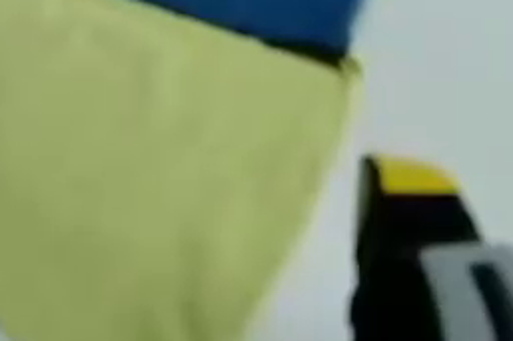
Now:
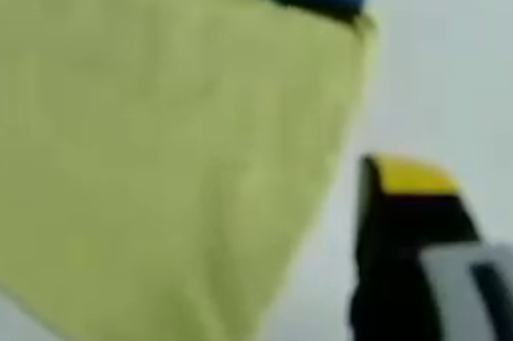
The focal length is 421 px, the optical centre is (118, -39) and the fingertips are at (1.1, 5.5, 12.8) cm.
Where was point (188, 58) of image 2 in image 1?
[173, 97]
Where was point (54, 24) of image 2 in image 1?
[44, 59]
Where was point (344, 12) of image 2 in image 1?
[329, 55]
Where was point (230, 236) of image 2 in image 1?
[205, 275]
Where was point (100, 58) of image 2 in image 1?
[88, 95]
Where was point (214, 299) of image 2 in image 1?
[187, 336]
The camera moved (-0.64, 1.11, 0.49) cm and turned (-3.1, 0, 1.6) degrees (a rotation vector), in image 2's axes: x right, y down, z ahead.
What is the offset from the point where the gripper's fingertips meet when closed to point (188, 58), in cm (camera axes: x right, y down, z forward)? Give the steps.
Same point in image 1: (173, 97)
Lens distortion: too large to triangulate
Estimated depth ≈ 24.9 cm
Right of the camera ≈ 4.3 cm
Down from the camera ≈ 5.9 cm
Offset = (right, down, depth) - fingertips = (4.3, 5.9, 24.9) - (1.1, 5.5, 12.8) = (3.2, 0.4, 12.1) cm
Between the fingers? no
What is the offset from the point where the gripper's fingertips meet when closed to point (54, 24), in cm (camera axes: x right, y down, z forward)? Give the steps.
Same point in image 1: (44, 59)
Lens distortion: too large to triangulate
Estimated depth ≈ 29.2 cm
Right of the camera = (x - centre x) × depth / focal length = (54 - 118) × 29.2 / 421 = -4.4 cm
Down from the camera = (y - centre y) × depth / focal length = (24 - (-39)) × 29.2 / 421 = 4.4 cm
Offset = (right, down, depth) - fingertips = (-4.4, 4.4, 29.2) - (1.1, 5.5, 12.8) = (-5.5, -1.1, 16.4) cm
Between the fingers? no
